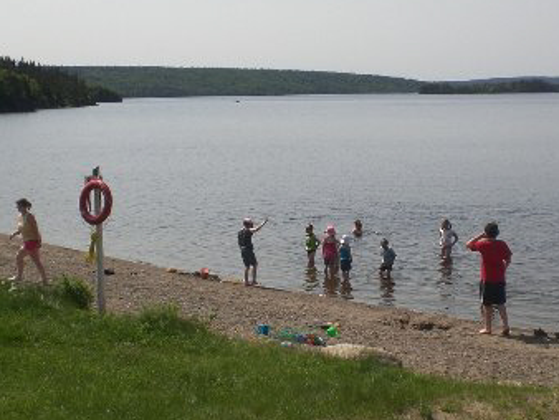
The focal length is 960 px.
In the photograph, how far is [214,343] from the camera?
1161cm

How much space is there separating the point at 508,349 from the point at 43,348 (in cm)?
779

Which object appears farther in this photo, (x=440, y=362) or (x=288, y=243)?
(x=288, y=243)

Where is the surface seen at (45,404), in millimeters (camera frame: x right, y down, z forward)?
(-2063, 1723, 8620)

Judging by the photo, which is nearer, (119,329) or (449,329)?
(119,329)

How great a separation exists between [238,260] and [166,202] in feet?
53.3

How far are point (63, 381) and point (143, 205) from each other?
112 feet

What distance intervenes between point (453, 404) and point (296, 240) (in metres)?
22.3

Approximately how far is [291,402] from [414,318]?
9.87 metres

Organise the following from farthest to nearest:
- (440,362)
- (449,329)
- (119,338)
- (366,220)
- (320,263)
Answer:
(366,220), (320,263), (449,329), (440,362), (119,338)

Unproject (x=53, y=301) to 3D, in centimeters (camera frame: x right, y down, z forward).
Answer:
(-304, 125, 1322)

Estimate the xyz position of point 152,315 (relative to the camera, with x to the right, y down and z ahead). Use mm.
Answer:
(-1564, 1308, 12028)

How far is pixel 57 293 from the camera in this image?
13.9m

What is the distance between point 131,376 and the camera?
969 cm

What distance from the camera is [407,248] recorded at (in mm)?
29805

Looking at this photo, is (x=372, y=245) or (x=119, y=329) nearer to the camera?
(x=119, y=329)

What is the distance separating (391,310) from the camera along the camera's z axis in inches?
814

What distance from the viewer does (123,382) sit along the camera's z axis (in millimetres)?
9445

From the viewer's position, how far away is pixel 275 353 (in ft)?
37.5

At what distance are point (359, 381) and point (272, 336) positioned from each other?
483cm

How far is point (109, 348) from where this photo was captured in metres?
10.9

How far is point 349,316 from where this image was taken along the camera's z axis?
18.7 meters

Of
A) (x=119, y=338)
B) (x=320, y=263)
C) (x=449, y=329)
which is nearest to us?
(x=119, y=338)
